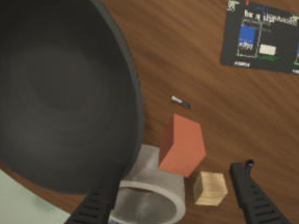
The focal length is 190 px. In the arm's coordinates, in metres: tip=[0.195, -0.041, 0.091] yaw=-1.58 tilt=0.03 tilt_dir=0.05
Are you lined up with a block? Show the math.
Block: pixel (181, 146)
Spot straight below the gripper: (175, 147)
Gap right in the picture ~ 0.004 m
Gap up in the picture ~ 0.001 m
Picture right, in the arm's axes = (cos(yaw), sin(yaw)) = (cos(-1.58), sin(-1.58)) = (-0.009, -1.000)
Picture up, in the arm's axes = (-sin(yaw), cos(yaw)) = (1.000, -0.009)
Move = gap right * picture right + gap up * picture up = 0.004 * (-0.009, -1.000) + 0.001 * (1.000, -0.009) = (0.001, -0.004) m
Goal = tip + move = (0.195, -0.041) + (0.001, -0.004) = (0.196, -0.045) m
Distance to move = sqrt(0.001**2 + (-0.004)**2) = 0.004 m
Lined up (within 0.02 m)? 0.004 < 0.02, so yes
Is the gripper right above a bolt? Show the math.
Bolt: pixel (181, 102)
Spot straight below the gripper: (175, 147)
Gap right in the picture ~ 0.005 m
Gap up in the picture ~ 0.017 m
Picture right, in the arm's axes = (cos(yaw), sin(yaw)) = (cos(-1.58), sin(-1.58)) = (-0.009, -1.000)
Picture up, in the arm's axes = (-sin(yaw), cos(yaw)) = (1.000, -0.009)
Move = gap right * picture right + gap up * picture up = 0.005 * (-0.009, -1.000) + 0.017 * (1.000, -0.009) = (0.017, -0.005) m
Goal = tip + move = (0.195, -0.041) + (0.017, -0.005) = (0.212, -0.046) m
Distance to move = sqrt(0.017**2 + (-0.005)**2) = 0.018 m
Lined up (within 0.02 m)? 0.018 < 0.02, so yes
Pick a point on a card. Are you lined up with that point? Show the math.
Card: pixel (265, 37)
Spot straight below the gripper: (175, 147)
Gap right in the picture ~ 0.072 m
Gap up in the picture ~ 0.075 m
Picture right, in the arm's axes = (cos(yaw), sin(yaw)) = (cos(-1.58), sin(-1.58)) = (-0.009, -1.000)
Picture up, in the arm's axes = (-sin(yaw), cos(yaw)) = (1.000, -0.009)
Move = gap right * picture right + gap up * picture up = 0.072 * (-0.009, -1.000) + 0.075 * (1.000, -0.009) = (0.074, -0.073) m
Goal = tip + move = (0.195, -0.041) + (0.074, -0.073) = (0.269, -0.114) m
Distance to move = sqrt(0.074**2 + (-0.073)**2) = 0.104 m
Lined up (within 0.02 m)? 0.104 >= 0.02, so no
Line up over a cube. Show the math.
Cube: pixel (209, 189)
Spot straight below the gripper: (175, 147)
Gap right in the picture ~ 0.036 m
Gap up in the picture ~ -0.075 m
Picture right, in the arm's axes = (cos(yaw), sin(yaw)) = (cos(-1.58), sin(-1.58)) = (-0.009, -1.000)
Picture up, in the arm's axes = (-sin(yaw), cos(yaw)) = (1.000, -0.009)
Move = gap right * picture right + gap up * picture up = 0.036 * (-0.009, -1.000) + (-0.075) * (1.000, -0.009) = (-0.075, -0.035) m
Goal = tip + move = (0.195, -0.041) + (-0.075, -0.035) = (0.120, -0.076) m
Distance to move = sqrt((-0.075)**2 + (-0.035)**2) = 0.083 m
Lined up to begin with (within 0.02 m)? 0.083 >= 0.02, so no
